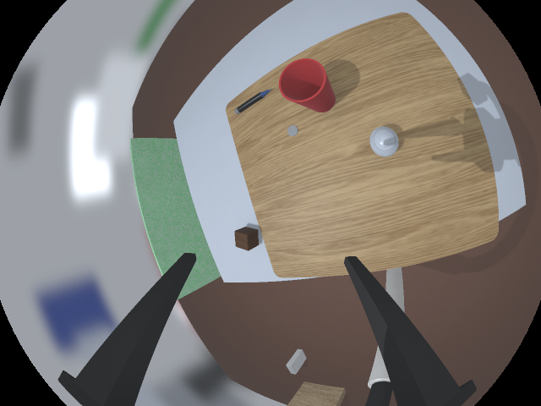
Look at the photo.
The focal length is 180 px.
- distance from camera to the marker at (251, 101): 32.5 centimetres
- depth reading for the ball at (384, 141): 18.7 centimetres
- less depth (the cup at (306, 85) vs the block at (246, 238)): the cup
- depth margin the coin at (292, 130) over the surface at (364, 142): 6.2 centimetres
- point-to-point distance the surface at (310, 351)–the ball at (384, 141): 225.4 centimetres
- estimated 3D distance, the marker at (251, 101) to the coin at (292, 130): 11.4 centimetres
